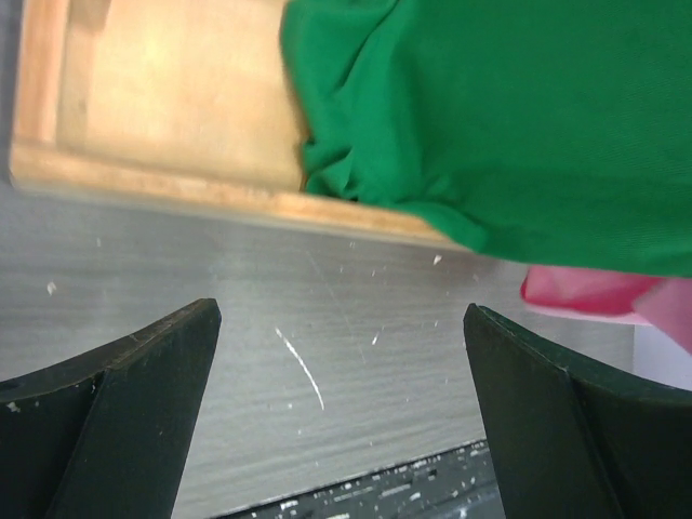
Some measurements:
Q: For this image, determine the depth of the point at [664, 163]. I need it in mm.
A: approximately 208 mm
Q: the depth at the point at [68, 426], in mm?
A: approximately 69 mm
Q: camera to the point at [626, 406] distance pls
I need it in mm.
A: approximately 64 mm
